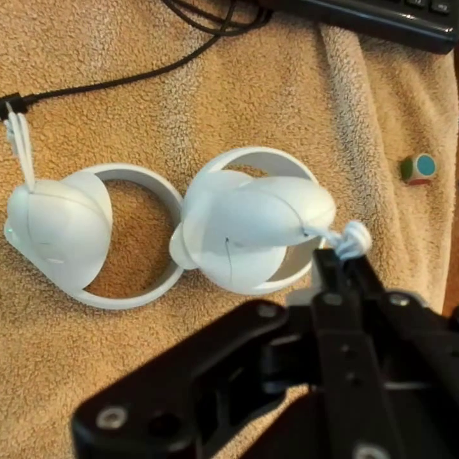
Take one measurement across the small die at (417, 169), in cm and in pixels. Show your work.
True span ≈ 2.5 cm
Edge pixels: (401, 172), (435, 166)
Apparent span = sqrt((435 - 401)^2 + (172 - 166)^2) = 35 px
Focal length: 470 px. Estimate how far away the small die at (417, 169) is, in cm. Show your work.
Depth = focal length * true span / apparent span = 470 * 2.5 / 35 = 33.6 cm
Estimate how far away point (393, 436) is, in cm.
7.2
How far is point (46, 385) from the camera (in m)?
0.291
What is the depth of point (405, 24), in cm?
33.9
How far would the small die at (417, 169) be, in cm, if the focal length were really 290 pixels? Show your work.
Depth = focal length * true span / apparent span = 290 * 2.5 / 35 = 20.7 cm
